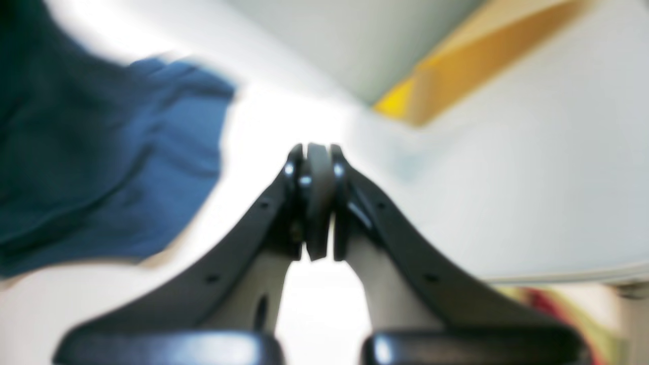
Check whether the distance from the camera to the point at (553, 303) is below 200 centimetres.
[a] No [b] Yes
b
